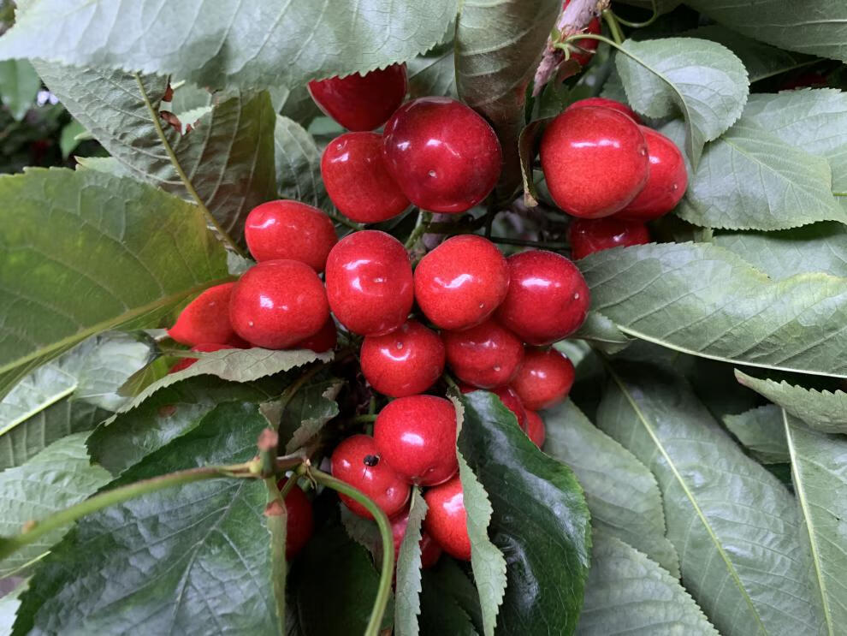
Measured across, the red cherry at x=441, y=154 comes to 2.3 centimeters.
